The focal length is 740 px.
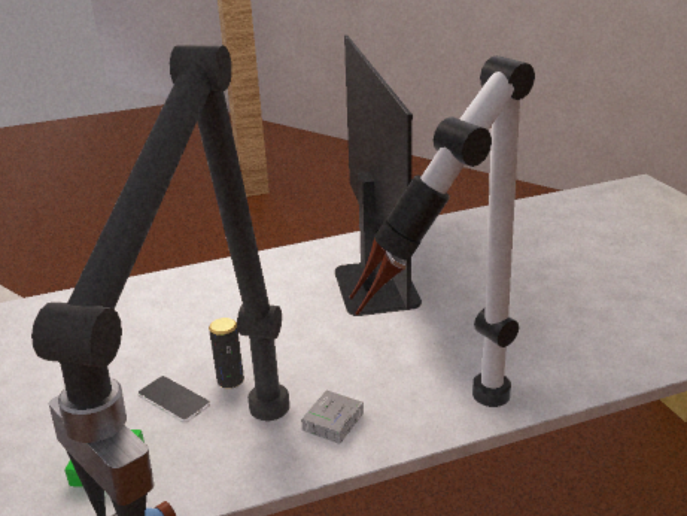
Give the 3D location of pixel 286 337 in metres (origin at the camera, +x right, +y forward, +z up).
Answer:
(-0.120, 1.551, -0.169)

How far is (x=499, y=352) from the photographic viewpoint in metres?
1.292

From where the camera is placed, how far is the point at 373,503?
2071 mm

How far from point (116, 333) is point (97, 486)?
22.8cm

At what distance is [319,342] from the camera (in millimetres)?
1532

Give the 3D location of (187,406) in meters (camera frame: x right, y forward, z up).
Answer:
(-0.291, 1.355, -0.275)

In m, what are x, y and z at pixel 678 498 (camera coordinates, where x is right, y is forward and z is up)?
(0.928, 2.051, -0.668)

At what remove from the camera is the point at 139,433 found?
125.1cm

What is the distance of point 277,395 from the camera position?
132.6cm

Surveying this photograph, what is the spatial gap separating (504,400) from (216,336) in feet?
1.757

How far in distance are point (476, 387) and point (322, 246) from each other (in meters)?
0.687

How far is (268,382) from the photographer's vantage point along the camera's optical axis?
4.260 feet

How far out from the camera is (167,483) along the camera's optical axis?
120.0cm

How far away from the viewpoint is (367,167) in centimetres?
162.6

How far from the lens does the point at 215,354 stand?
137.2cm

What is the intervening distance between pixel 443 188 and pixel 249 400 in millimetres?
576
